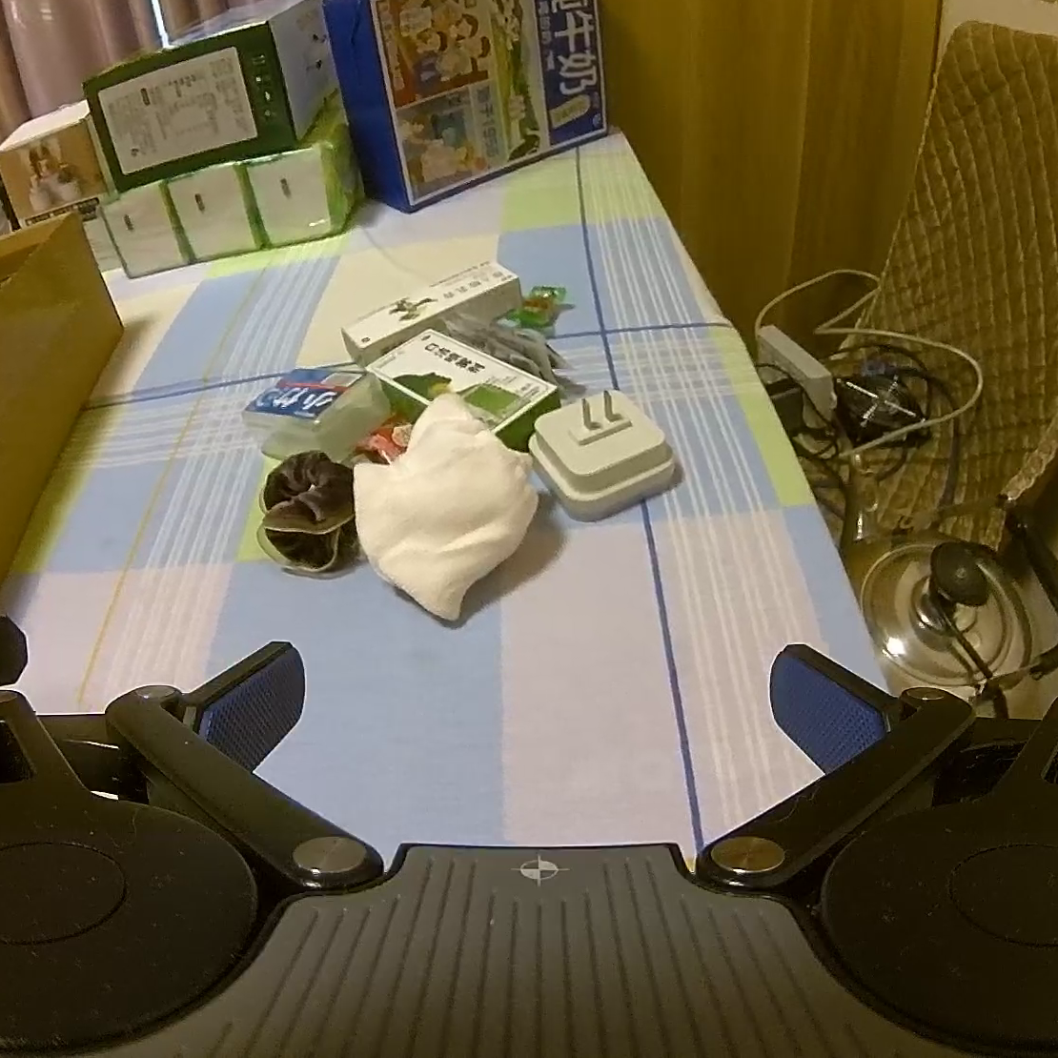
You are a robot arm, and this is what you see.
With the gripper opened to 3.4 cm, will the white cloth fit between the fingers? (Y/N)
N

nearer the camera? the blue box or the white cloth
white cloth

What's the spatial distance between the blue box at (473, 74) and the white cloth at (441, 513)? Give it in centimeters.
50.4

